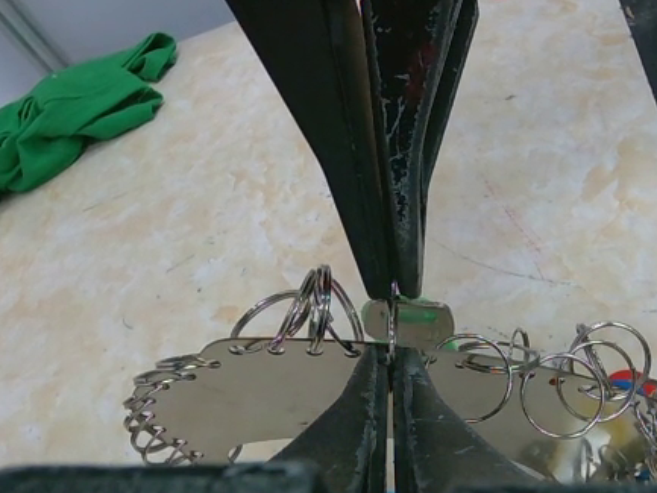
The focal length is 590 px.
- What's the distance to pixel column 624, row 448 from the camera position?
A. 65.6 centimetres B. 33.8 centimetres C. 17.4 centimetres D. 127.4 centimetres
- C
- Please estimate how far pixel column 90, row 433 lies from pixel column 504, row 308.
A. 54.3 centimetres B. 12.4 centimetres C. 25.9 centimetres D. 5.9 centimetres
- C
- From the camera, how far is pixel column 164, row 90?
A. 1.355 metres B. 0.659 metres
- B
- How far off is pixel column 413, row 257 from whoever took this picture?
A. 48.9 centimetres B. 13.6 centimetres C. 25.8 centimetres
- B
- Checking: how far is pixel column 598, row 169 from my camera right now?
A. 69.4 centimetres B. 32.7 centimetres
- B
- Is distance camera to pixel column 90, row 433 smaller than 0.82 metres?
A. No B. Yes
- B
